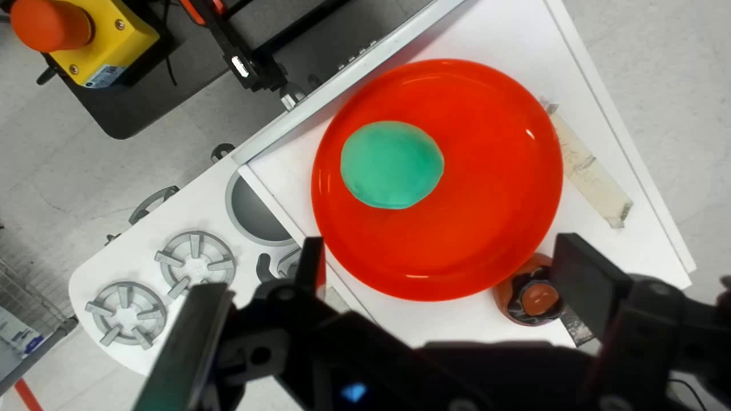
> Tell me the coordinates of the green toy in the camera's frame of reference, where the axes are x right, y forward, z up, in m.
[0.017, 0.261, 0.025]
